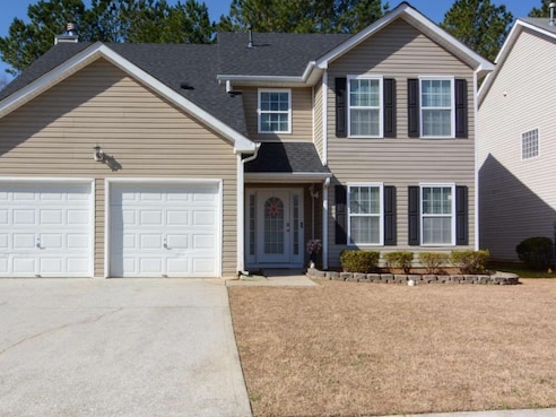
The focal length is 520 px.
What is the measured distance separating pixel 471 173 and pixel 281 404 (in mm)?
11062

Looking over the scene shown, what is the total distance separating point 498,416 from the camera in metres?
4.35

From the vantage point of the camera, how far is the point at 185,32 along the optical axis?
90.9 feet

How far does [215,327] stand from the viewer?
23.7ft

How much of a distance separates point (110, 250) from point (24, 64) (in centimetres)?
1928

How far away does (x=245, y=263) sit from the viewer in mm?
14299

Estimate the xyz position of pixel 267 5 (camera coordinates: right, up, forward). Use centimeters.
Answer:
(-60, 1102, 2849)

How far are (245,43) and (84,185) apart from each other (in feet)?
25.7

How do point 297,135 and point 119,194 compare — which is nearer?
point 119,194

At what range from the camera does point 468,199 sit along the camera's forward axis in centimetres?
1394

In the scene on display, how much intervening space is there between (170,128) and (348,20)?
19.4 metres

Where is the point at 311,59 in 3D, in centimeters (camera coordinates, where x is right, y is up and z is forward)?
(97, 437, 1546)

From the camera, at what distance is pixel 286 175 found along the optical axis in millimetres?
13044

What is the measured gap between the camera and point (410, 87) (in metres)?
13.9

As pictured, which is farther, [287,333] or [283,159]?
[283,159]

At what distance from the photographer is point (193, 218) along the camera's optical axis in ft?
38.9

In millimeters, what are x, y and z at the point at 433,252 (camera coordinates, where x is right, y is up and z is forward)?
(3953, -1126, 13603)

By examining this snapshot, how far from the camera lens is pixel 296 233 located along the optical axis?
47.8 feet

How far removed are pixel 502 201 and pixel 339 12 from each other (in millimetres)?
15115

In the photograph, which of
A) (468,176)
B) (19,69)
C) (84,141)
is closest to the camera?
(84,141)

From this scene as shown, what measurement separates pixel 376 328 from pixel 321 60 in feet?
26.5

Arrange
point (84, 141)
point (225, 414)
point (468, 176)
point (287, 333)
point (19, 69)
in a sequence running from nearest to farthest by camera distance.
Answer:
1. point (225, 414)
2. point (287, 333)
3. point (84, 141)
4. point (468, 176)
5. point (19, 69)

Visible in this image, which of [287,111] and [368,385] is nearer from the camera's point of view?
[368,385]
